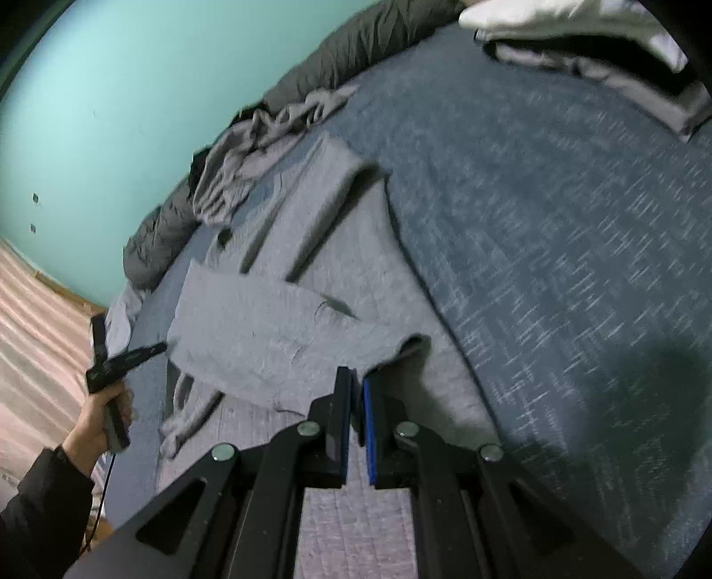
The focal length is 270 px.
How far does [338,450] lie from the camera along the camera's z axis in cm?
7.0

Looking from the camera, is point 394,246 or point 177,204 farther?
point 177,204

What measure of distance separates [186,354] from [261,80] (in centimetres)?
118.8

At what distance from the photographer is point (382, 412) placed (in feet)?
0.29

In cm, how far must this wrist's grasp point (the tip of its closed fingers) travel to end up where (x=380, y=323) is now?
5.3

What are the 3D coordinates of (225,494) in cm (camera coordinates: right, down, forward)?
(-3.2, 4.7, 4.9)

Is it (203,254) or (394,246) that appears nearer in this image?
(394,246)

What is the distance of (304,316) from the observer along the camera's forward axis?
214 mm

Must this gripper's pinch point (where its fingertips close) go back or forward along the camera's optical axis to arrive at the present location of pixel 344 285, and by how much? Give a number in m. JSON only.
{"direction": "forward", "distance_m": 0.088}

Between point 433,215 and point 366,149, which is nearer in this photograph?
point 433,215

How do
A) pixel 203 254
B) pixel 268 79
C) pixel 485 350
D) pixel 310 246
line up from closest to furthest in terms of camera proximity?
1. pixel 485 350
2. pixel 310 246
3. pixel 203 254
4. pixel 268 79

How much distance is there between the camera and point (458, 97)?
0.883ft

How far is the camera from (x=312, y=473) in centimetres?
6.4

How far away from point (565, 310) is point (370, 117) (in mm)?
467

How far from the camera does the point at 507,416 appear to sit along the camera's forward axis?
0.333 ft

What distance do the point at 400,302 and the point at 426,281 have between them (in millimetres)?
24

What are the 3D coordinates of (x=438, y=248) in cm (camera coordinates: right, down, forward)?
(5.9, -3.9, 18.3)

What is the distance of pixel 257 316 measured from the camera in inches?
10.12

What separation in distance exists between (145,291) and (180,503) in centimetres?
171.3

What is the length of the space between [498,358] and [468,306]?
37 millimetres

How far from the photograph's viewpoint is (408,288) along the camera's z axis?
0.17 m

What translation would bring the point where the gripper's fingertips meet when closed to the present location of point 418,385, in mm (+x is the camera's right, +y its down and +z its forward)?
(32, 7, 8)

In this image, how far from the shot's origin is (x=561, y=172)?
135 millimetres

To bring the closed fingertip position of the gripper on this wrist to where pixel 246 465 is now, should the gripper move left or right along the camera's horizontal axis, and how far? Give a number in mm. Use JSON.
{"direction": "left", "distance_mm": 32}

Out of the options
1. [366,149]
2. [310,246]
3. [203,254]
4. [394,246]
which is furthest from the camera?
[203,254]

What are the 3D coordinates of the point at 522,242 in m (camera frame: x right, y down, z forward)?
(0.100, -0.037, 0.139)
